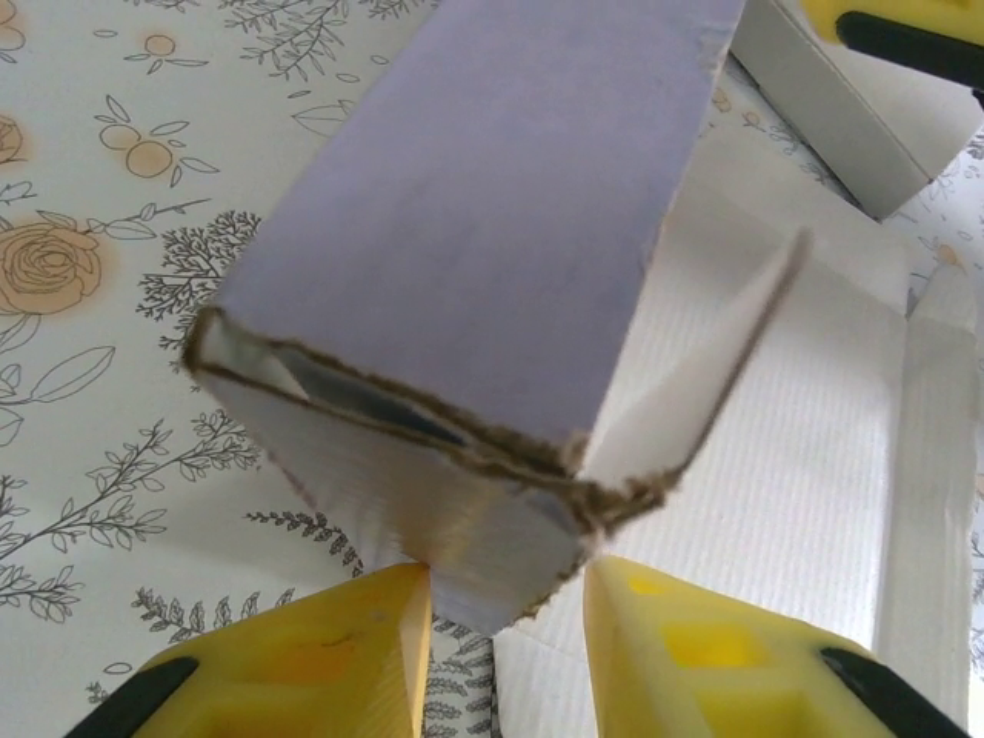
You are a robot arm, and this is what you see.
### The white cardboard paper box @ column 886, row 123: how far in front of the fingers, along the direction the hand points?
0.207 metres.

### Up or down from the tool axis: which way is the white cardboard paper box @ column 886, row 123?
Up.

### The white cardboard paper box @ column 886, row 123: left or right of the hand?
Right.

